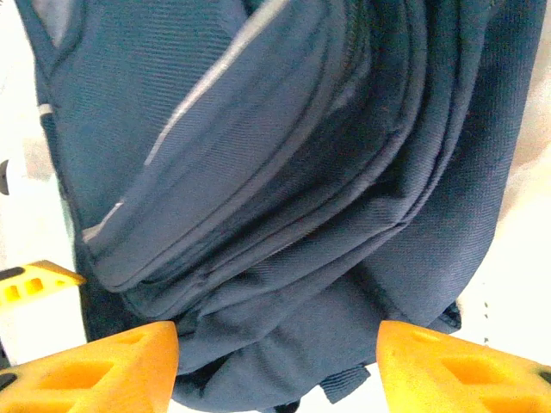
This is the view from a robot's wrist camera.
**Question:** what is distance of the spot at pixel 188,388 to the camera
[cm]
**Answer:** 18 cm.

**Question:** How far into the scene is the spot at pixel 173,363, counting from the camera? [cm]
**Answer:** 9 cm.

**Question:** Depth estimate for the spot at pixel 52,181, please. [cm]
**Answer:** 46 cm.

